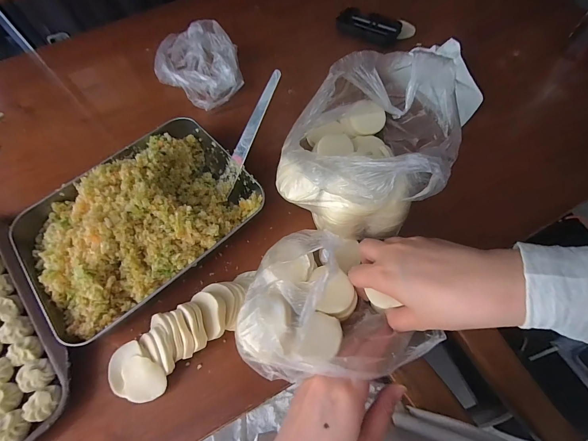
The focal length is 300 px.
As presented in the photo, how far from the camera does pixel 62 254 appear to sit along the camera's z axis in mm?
321

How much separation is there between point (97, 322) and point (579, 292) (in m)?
0.394

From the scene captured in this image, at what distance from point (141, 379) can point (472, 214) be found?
49.7 centimetres

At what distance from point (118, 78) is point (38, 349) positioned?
2.476 feet

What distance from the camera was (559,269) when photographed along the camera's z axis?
0.639 feet

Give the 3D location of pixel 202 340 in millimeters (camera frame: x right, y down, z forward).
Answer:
(-90, 117, 295)

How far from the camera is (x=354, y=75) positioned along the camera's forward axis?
0.320 meters

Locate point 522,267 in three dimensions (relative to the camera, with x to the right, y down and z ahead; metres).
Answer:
(0.152, 0.031, 0.201)

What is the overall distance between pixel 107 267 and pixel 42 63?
69.4 centimetres

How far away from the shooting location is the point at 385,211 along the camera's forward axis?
285 mm

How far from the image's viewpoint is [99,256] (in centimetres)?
31.1

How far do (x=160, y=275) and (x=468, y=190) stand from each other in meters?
0.470

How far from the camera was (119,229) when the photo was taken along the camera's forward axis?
316 mm

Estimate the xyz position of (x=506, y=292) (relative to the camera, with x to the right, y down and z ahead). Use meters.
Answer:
(0.141, 0.048, 0.200)

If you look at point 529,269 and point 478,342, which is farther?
point 478,342

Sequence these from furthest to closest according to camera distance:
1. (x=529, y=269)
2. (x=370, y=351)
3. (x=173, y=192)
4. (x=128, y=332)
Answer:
(x=173, y=192) > (x=128, y=332) > (x=370, y=351) > (x=529, y=269)

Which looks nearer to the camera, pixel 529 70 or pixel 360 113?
pixel 360 113

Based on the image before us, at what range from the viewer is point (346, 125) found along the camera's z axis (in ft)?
1.358

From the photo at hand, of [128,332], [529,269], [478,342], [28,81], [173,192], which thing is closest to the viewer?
[529,269]

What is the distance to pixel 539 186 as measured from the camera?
0.437 meters

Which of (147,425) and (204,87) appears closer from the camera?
(147,425)

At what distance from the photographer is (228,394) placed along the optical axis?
302 millimetres

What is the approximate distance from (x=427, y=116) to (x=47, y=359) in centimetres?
50.8
